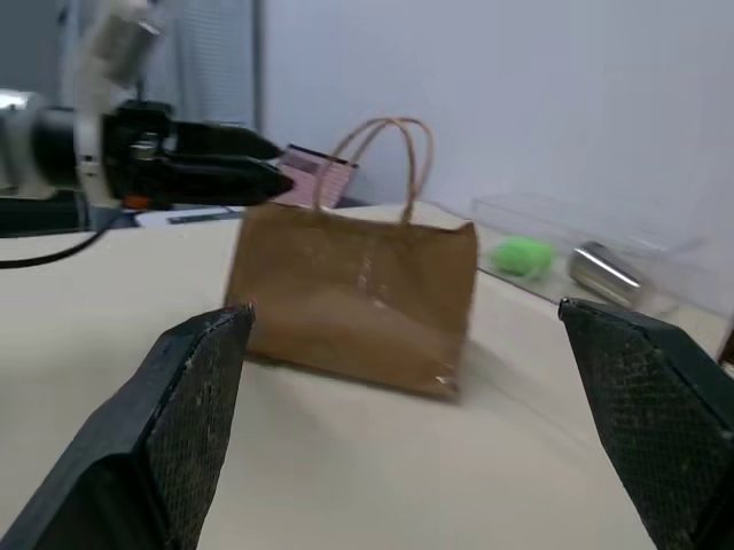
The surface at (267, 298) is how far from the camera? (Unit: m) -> 0.365 m
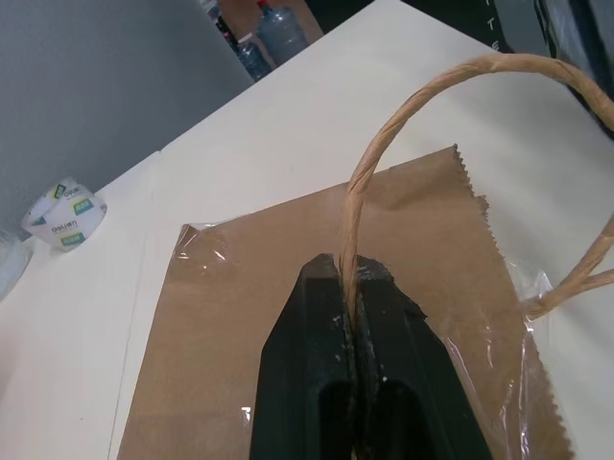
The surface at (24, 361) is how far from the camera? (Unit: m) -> 0.380 m
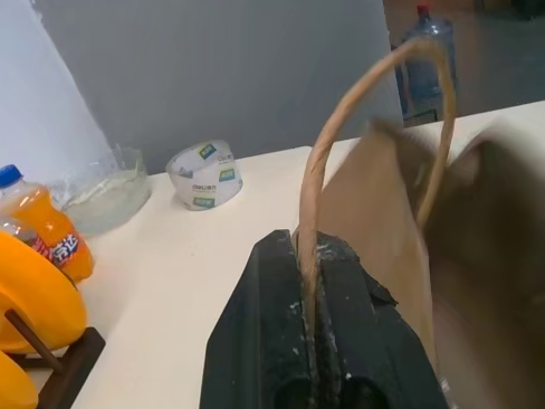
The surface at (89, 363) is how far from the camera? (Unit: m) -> 0.387 m
